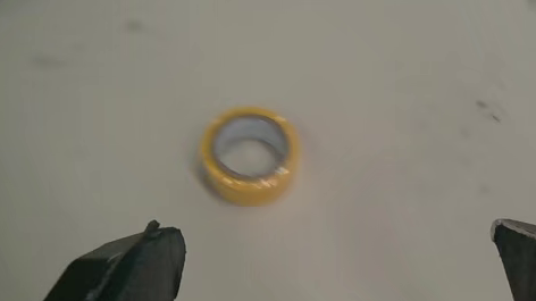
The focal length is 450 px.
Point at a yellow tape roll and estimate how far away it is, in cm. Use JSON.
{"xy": [244, 123], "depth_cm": 22.5}
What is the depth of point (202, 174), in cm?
22.0
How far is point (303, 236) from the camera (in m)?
0.21
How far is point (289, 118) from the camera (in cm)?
23.9
